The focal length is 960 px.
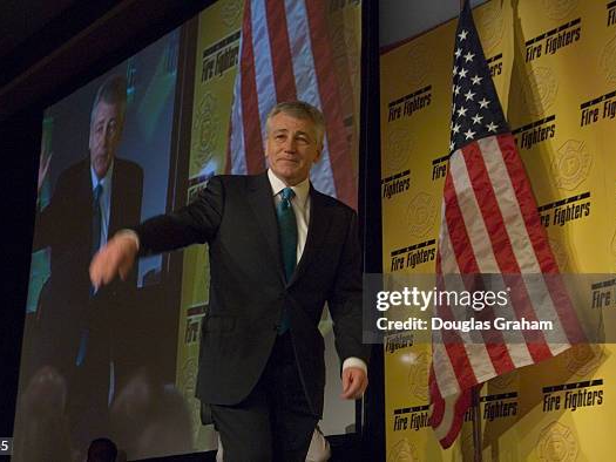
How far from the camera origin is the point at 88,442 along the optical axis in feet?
17.1

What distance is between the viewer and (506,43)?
3.77 metres

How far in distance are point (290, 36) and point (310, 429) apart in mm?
2675

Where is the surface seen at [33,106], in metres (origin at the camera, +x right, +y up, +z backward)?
(-2.14, 0.97, -7.50)

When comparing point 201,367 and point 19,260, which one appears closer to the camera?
point 201,367

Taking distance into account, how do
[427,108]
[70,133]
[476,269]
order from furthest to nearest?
[70,133] → [427,108] → [476,269]

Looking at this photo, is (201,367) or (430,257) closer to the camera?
(201,367)

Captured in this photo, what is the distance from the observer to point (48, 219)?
631cm

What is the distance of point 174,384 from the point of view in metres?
4.62

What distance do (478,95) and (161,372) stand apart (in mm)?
2167

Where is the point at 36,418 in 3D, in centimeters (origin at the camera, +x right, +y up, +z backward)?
(-166, -115, -589)

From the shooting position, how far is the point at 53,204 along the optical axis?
6284 millimetres

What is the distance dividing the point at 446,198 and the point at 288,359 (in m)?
1.52

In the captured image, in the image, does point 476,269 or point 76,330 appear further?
point 76,330

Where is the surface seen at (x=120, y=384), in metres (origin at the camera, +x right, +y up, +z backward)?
(-0.98, -0.80, -5.05)

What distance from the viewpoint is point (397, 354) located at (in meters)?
3.94

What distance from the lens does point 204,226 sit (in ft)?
7.27

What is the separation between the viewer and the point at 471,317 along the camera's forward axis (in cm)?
331

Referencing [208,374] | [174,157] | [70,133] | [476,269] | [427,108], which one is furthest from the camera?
[70,133]

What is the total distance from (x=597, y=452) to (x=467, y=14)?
166 centimetres

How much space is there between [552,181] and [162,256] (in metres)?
2.20

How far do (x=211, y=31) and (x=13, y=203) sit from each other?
303cm

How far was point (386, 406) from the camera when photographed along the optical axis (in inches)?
155
